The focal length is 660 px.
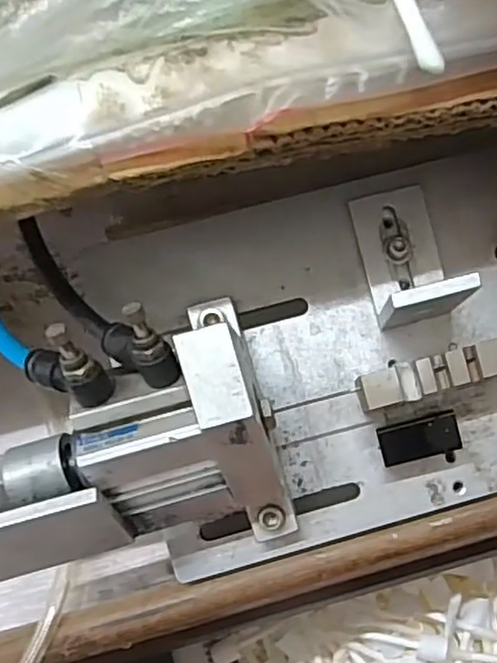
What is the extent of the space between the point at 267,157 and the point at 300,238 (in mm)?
81

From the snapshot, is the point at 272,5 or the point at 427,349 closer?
the point at 272,5

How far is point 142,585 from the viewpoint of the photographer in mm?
326

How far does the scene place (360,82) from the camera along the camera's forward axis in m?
0.226

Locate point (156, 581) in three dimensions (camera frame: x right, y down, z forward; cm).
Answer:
(-4.5, 12.5, 32.5)

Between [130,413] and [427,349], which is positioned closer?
[130,413]

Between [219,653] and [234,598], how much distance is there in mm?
211

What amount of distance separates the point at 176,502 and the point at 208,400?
0.174 ft

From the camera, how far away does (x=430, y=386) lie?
273 millimetres

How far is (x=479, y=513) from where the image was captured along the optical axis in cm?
29.9

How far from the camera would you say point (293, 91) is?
0.228 metres

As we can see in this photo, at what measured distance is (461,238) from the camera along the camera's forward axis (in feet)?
1.030

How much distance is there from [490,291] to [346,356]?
0.076 meters

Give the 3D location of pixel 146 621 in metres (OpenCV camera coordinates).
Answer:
(-0.048, 0.139, 0.311)

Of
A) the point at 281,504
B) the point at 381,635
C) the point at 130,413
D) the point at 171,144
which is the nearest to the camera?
the point at 171,144

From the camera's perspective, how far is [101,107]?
0.243m

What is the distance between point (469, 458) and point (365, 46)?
0.178 meters

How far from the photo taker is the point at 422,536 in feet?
0.987

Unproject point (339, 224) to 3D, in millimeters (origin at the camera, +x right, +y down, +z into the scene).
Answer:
(45, -48, 319)

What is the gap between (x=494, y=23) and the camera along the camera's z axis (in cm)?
22.8

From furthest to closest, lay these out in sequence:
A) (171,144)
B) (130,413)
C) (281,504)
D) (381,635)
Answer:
(381,635) > (281,504) > (130,413) > (171,144)

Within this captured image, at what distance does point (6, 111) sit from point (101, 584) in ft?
0.684

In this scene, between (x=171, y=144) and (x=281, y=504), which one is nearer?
(x=171, y=144)
